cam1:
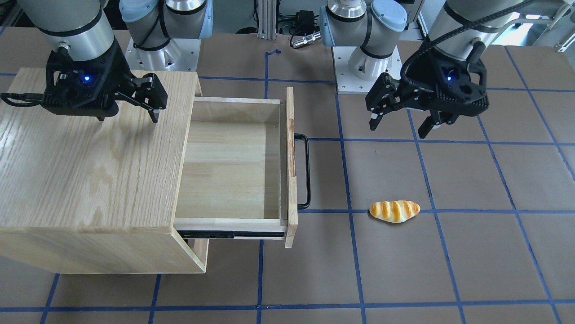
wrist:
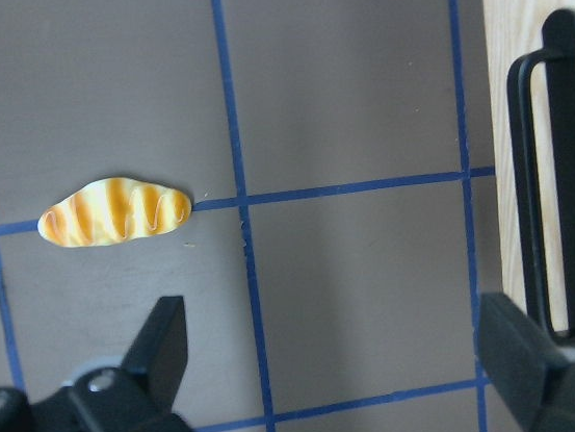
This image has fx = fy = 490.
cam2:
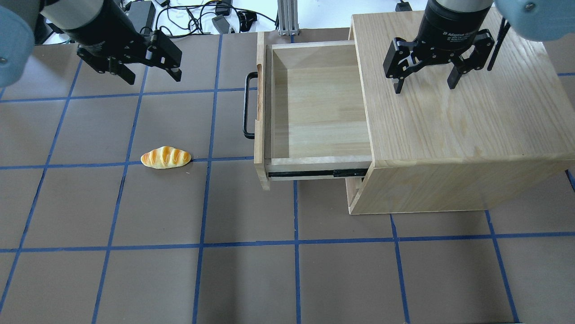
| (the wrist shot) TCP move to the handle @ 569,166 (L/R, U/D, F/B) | 16 cm to the right, 2 cm up, 16 cm forward. |
